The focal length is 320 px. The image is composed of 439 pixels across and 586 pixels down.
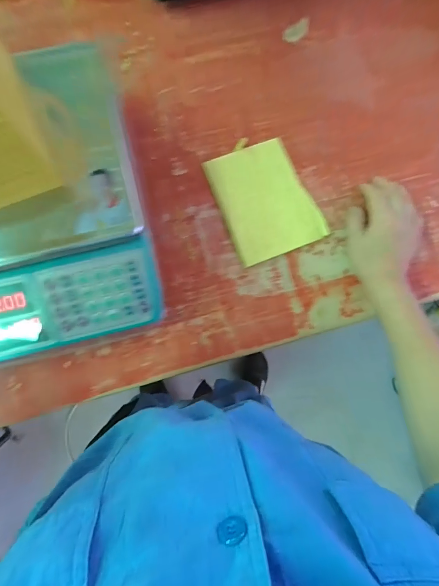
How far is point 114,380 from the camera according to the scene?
16.11 inches

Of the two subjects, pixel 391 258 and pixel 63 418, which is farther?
pixel 63 418

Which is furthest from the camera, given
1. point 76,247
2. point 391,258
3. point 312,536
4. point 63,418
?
point 63,418

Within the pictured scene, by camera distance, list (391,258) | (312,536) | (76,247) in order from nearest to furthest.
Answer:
(312,536)
(76,247)
(391,258)

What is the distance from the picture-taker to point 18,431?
1161 mm

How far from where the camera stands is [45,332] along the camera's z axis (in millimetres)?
366

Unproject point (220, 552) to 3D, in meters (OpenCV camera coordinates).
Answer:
(0.000, 0.135, 0.166)

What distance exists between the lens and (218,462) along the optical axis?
0.703 ft

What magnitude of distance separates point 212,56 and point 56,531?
566mm

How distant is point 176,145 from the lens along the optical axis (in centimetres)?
44.7

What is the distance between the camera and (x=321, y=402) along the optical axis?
121.9cm

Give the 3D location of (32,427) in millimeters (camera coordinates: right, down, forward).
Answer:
(-695, 500, 1178)

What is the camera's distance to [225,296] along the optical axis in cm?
42.8

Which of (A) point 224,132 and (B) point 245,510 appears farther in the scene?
(A) point 224,132

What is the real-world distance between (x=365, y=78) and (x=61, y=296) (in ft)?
1.726

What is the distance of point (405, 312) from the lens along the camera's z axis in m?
0.373

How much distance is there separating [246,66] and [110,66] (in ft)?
0.639

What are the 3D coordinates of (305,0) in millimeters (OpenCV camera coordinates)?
(132, -449, 487)

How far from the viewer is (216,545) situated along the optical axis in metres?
0.169

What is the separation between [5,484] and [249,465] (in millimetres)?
1298

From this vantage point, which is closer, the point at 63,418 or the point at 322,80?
the point at 322,80

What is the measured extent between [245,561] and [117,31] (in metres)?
0.612

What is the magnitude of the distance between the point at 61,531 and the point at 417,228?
0.488 meters
